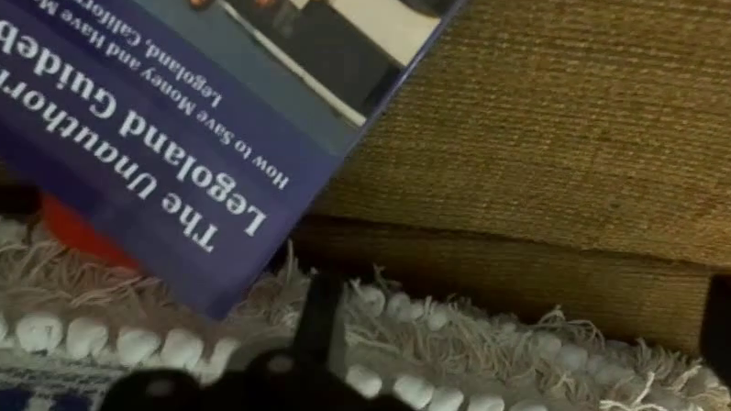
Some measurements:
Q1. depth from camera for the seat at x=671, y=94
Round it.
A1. Approx. 0.27 meters

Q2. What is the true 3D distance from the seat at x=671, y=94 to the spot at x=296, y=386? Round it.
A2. Approx. 0.23 meters

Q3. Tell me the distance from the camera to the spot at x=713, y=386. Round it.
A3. Approx. 0.36 meters

